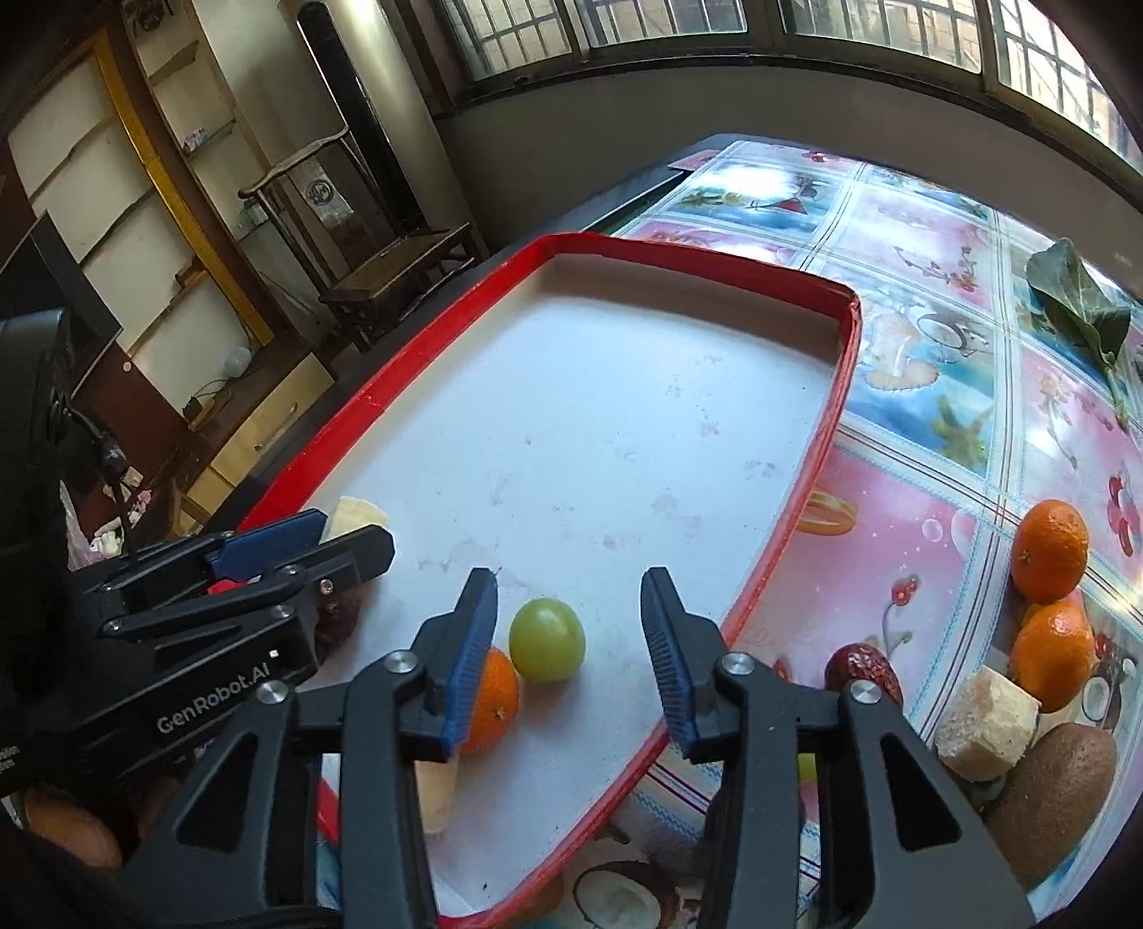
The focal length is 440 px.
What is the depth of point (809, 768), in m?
0.089
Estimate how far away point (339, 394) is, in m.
0.264
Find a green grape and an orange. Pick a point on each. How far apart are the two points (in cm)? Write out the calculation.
Green grape: at (547, 639), depth ≈ 11.7 cm
Orange: at (493, 692), depth ≈ 10.4 cm
Offset in the image plane ≈ 1.8 cm
Depth offset = 11.7 - 10.4 = 1.3 cm
Total distance = √(offset in the image plane² + depth offset²) = √(1.8² + 1.3²) = 2.2 cm
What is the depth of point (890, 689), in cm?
8.4
